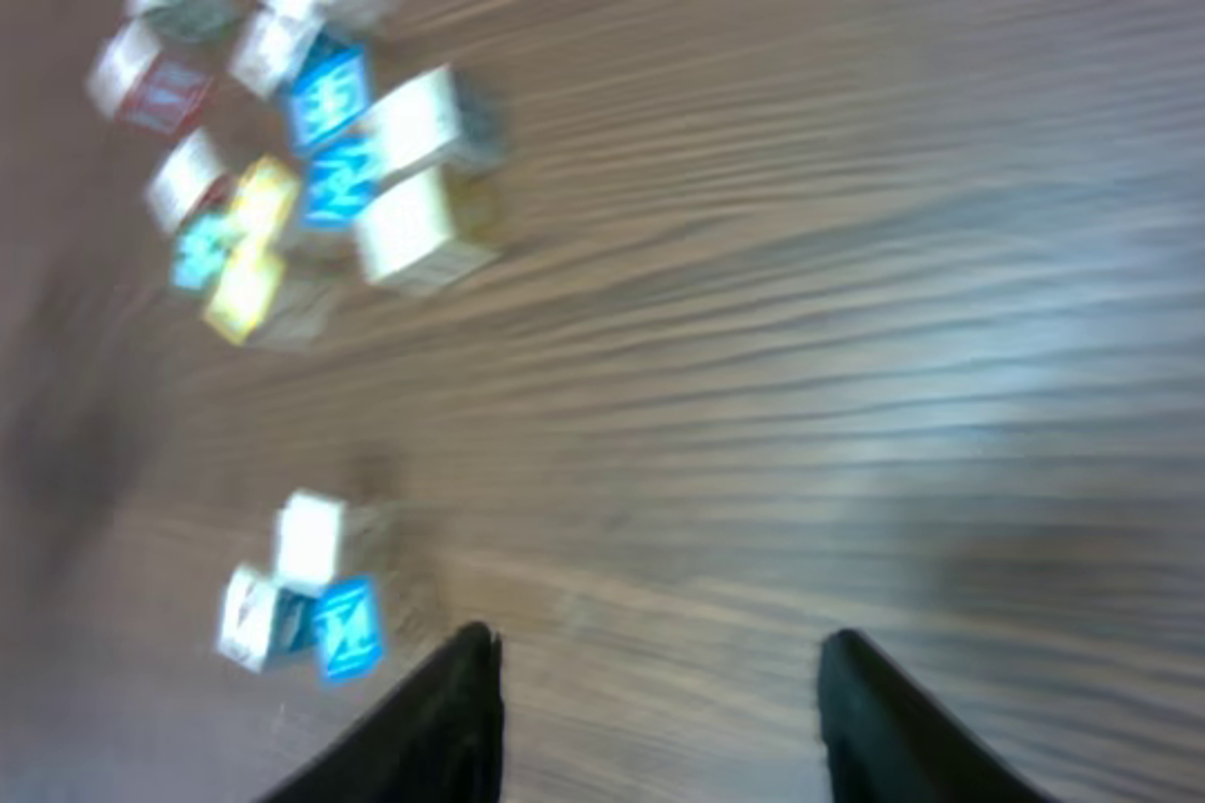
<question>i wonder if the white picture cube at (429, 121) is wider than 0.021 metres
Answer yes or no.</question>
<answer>Yes.</answer>
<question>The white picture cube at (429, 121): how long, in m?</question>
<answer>0.044 metres.</answer>
